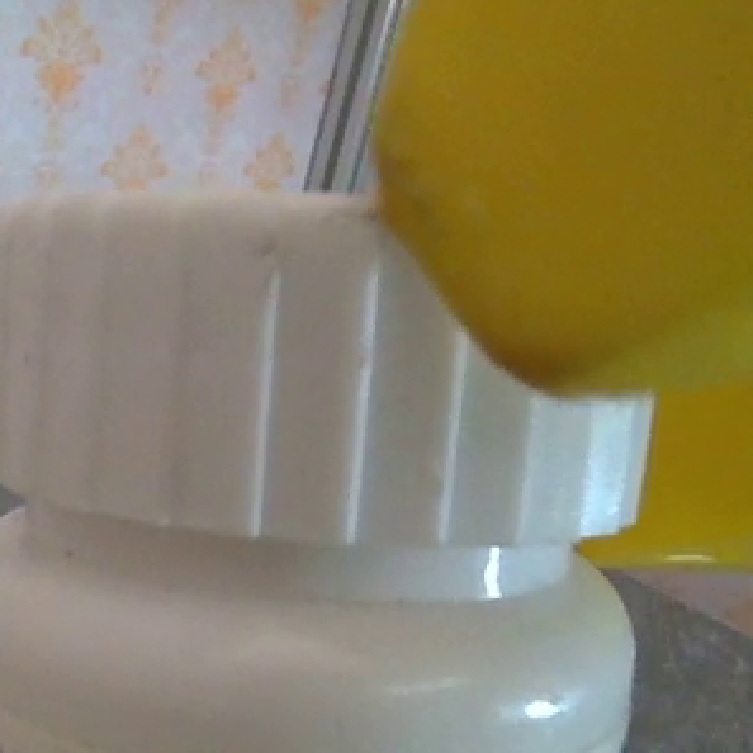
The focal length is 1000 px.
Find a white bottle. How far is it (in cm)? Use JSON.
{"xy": [292, 660], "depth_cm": 5.1}
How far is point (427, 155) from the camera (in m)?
0.042
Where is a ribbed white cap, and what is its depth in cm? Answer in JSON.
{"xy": [237, 366], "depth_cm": 4.9}
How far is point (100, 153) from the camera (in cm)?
58.3
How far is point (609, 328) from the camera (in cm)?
3.8
